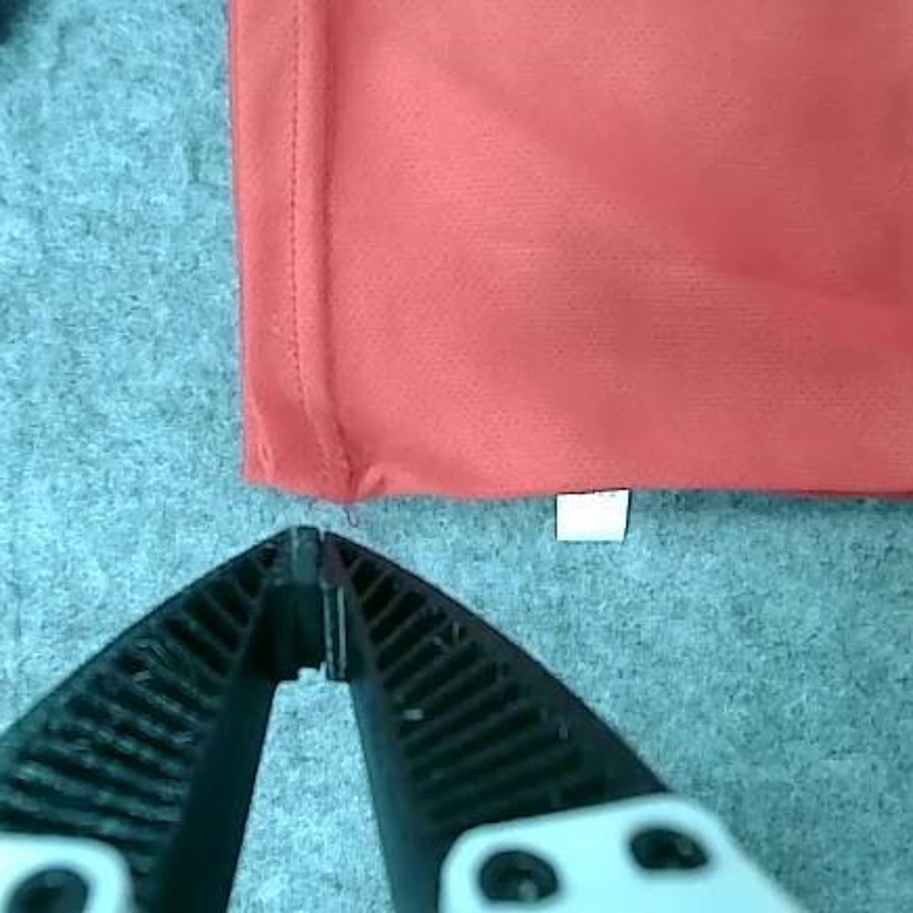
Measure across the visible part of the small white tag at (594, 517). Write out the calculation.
Physical size: about 1.5 cm
Opposite edges: (555, 517), (627, 517)
Size in pixels = 627 - 555 = 72 px
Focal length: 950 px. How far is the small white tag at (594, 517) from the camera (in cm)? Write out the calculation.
Distance from the camera = focal length * physical size / size in pixels = 950 * 1.5 / 72 = 19.8 cm
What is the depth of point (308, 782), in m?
0.213
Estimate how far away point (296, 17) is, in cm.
18.9
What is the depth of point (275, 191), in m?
0.195
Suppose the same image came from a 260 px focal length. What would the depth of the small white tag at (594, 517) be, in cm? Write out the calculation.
Distance from the camera = focal length * physical size / size in pixels = 260 * 1.5 / 72 = 5.4 cm
